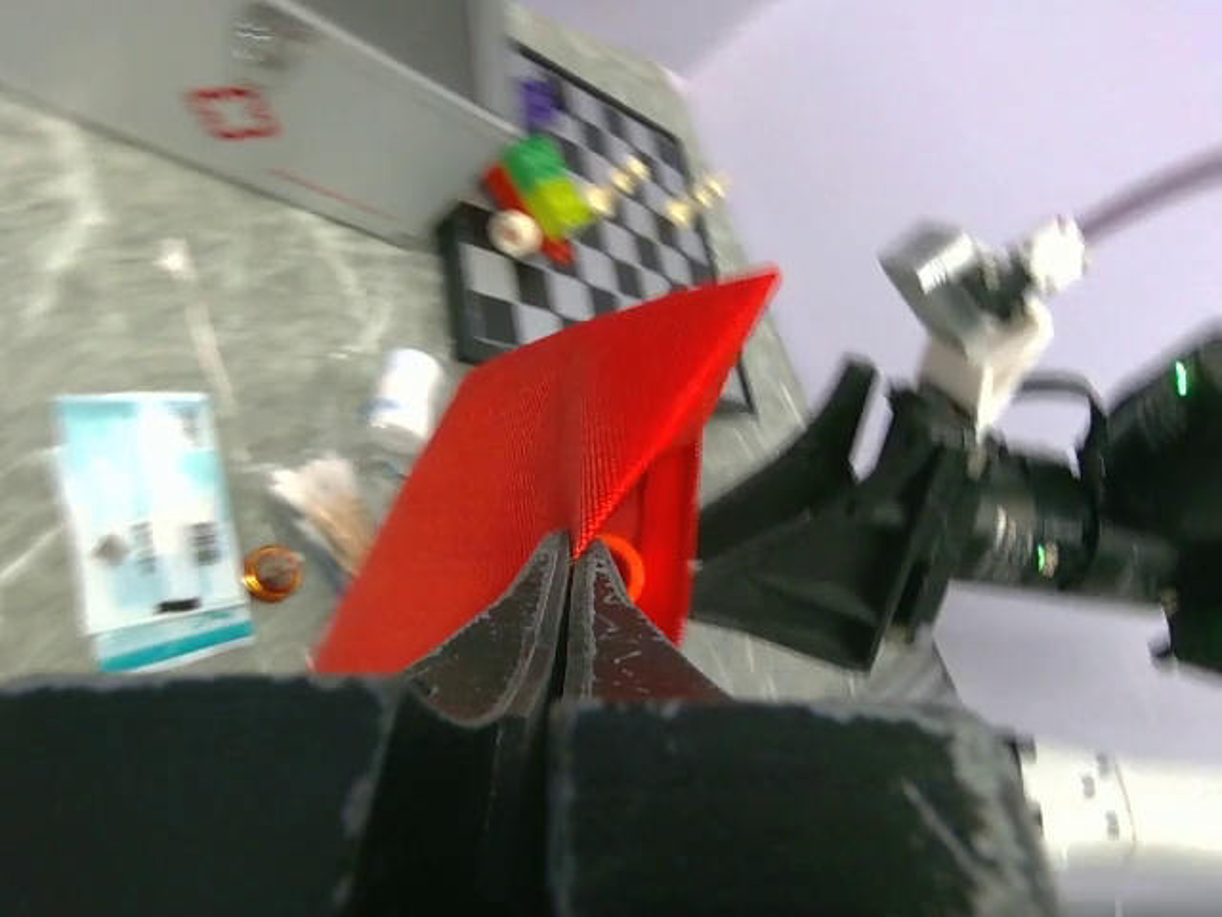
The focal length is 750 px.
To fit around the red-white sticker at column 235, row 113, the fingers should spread 38 millimeters.
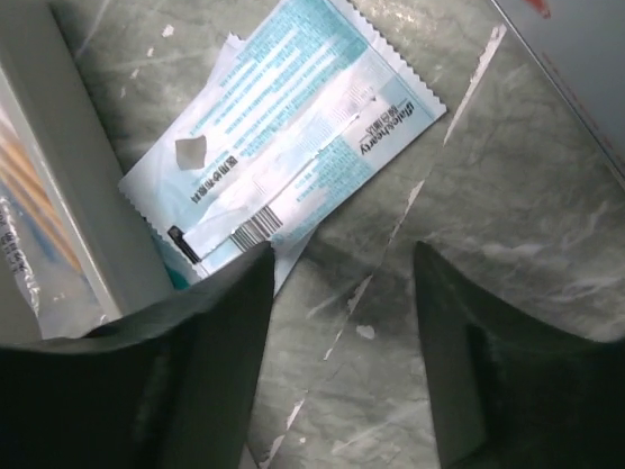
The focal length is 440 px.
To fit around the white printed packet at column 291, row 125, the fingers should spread 62 millimeters.
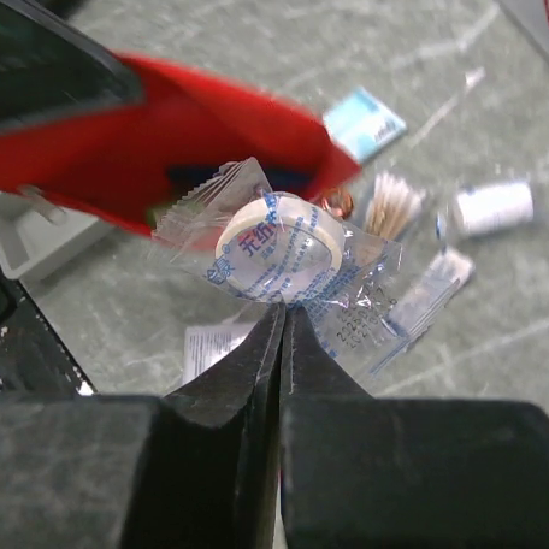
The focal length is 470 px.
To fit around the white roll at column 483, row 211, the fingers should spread 33 millimeters.
